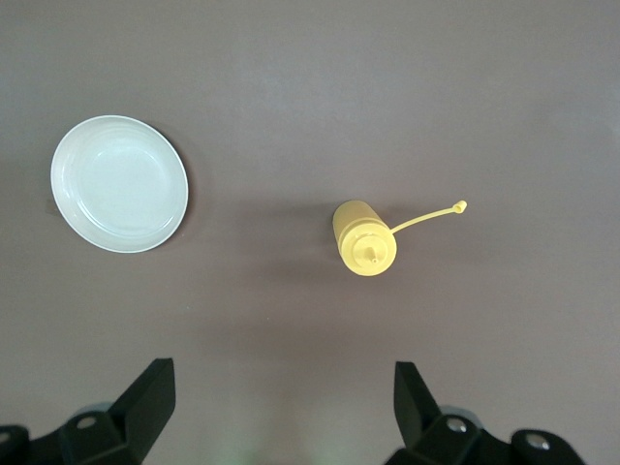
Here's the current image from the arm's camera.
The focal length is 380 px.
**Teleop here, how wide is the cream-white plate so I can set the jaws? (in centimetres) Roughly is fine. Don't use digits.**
twenty centimetres

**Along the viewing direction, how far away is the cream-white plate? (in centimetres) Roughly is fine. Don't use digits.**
fifty-six centimetres

